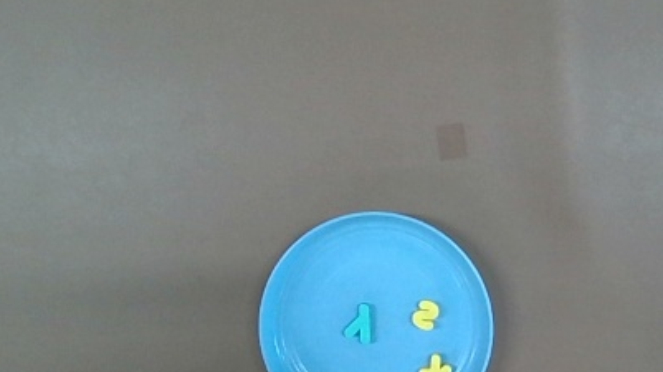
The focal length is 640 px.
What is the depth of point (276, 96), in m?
0.55
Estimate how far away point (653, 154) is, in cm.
54.0
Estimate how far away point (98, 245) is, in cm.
56.9
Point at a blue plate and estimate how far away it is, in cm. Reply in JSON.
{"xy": [346, 348], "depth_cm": 56.0}
